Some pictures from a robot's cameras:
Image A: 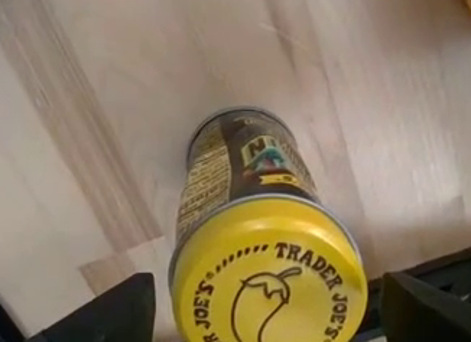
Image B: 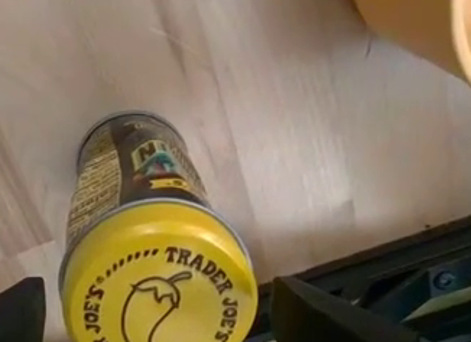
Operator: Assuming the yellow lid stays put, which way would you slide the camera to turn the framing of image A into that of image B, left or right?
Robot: Right
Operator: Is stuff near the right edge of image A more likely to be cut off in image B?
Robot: No
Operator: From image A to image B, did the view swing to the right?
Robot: Yes
